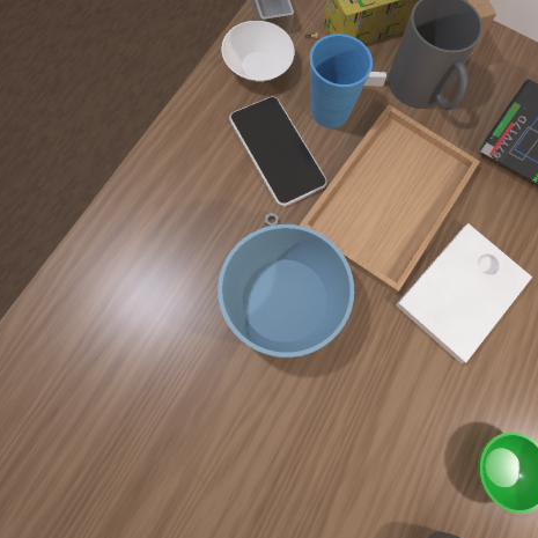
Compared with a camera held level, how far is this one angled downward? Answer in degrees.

74

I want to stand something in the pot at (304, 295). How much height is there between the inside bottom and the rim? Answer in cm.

6.3

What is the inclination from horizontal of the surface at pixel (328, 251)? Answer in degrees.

83

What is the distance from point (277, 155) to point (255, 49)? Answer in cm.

17.6

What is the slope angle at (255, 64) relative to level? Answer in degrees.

0

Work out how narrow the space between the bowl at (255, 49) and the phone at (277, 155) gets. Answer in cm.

2.1

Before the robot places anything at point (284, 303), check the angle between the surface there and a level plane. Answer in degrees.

0

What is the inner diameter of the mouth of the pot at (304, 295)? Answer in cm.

13.9

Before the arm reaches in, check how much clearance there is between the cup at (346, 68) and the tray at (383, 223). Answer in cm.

3.5

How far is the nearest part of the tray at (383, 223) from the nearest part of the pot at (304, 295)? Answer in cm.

2.1

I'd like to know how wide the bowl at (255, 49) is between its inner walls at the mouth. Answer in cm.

9.6

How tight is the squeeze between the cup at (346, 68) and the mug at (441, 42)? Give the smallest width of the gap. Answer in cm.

6.1

